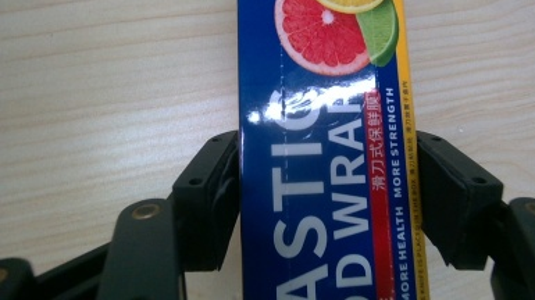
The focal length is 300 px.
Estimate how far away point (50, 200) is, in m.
0.12
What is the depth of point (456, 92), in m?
0.15
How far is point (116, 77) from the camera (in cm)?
12.7
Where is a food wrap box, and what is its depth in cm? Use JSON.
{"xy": [334, 247], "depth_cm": 8.1}
